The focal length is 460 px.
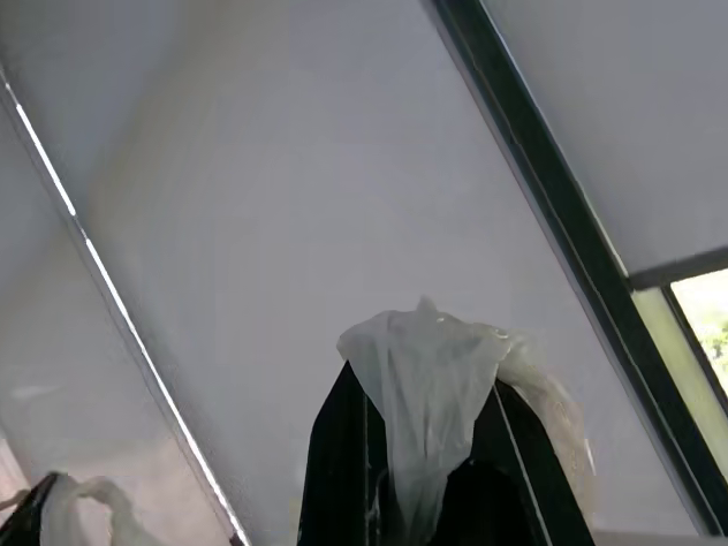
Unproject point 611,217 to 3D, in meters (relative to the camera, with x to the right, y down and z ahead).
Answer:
(0.301, -0.068, 0.555)

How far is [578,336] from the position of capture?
1.923 feet

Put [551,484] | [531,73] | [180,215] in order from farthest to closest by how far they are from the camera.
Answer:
[180,215] → [531,73] → [551,484]

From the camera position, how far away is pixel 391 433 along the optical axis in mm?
66

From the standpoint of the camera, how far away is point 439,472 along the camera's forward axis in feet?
0.209

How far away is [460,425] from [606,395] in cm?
61.6

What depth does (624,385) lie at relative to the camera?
1.901 feet

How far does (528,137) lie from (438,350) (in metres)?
0.566

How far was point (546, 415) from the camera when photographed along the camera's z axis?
0.086 metres

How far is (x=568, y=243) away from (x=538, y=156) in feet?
0.383

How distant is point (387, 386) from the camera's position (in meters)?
0.071

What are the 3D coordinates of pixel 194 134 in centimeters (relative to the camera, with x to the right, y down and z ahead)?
(-29.8, -24.3, 78.8)

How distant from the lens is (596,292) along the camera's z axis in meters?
0.574

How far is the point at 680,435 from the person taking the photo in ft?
1.857

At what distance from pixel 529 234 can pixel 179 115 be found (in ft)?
2.032

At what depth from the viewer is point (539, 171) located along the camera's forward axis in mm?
575

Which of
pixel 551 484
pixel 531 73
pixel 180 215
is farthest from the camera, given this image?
pixel 180 215

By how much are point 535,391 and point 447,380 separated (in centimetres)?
2.6

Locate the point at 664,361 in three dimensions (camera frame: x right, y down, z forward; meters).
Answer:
(0.372, 0.109, 0.564)

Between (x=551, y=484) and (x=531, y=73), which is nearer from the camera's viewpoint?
(x=551, y=484)

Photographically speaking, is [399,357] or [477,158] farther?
[477,158]

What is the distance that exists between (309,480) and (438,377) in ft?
0.080
